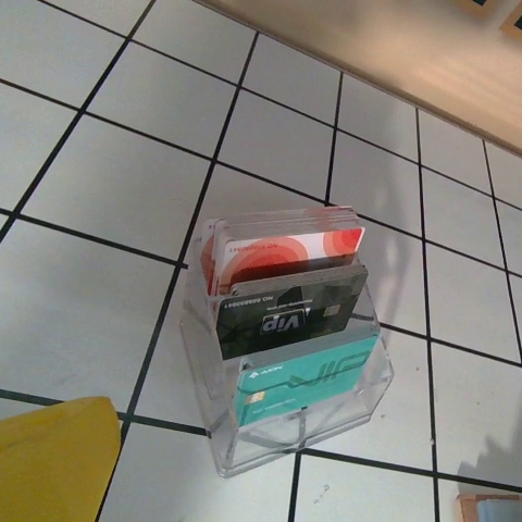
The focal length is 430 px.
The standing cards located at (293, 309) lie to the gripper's left.
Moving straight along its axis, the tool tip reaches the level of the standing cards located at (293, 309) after 140mm.
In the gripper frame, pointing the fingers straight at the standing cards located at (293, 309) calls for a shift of 19mm left and 60mm down.
